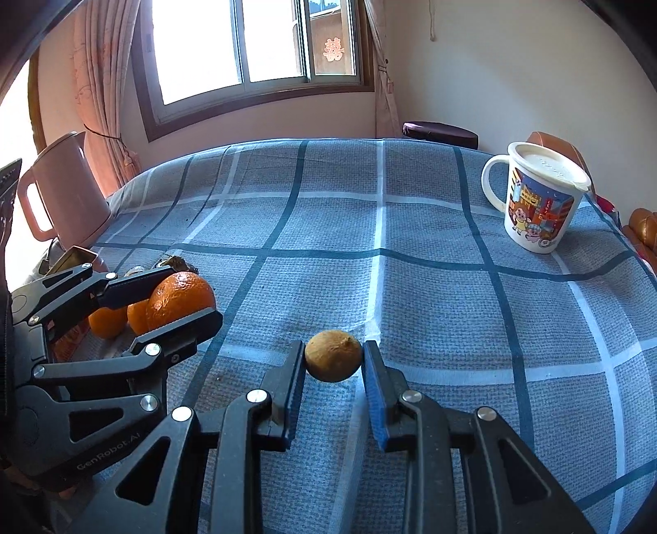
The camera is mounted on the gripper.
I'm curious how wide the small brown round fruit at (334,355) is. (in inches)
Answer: About 1.0 inches.
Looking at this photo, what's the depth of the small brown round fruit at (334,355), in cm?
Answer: Maybe 10.7 centimeters.
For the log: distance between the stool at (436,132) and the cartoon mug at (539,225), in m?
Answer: Just about 1.713 meters.
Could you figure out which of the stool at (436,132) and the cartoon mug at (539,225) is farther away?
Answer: It's the stool.
